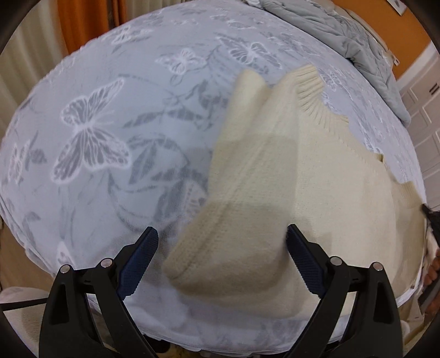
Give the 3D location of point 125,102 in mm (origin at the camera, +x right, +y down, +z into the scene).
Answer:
(-103, -85, 152)

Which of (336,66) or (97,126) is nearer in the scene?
(97,126)

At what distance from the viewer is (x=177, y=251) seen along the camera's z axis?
9.6cm

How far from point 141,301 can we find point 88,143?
15.1cm

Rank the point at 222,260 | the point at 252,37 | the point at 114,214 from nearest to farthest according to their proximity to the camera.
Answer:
the point at 222,260 < the point at 114,214 < the point at 252,37

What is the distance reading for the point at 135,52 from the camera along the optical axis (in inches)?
7.35

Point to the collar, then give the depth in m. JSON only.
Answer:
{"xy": [316, 91], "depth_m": 0.175}

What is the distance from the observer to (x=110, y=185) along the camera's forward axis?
0.403ft

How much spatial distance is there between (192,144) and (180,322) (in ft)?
0.517

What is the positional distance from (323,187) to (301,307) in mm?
130

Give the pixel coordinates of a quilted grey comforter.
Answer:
(371, 55)

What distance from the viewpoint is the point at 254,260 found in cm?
10.1

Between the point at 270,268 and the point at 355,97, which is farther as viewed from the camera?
the point at 355,97

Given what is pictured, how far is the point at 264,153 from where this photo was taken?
0.116 meters

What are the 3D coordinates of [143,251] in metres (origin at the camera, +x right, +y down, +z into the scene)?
(-0.045, 0.042, 0.087)

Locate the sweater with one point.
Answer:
[289,165]

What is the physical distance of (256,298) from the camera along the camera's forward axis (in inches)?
4.25

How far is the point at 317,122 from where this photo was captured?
18.7 cm

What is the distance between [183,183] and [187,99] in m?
0.096

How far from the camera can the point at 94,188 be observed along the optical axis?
11.8 cm
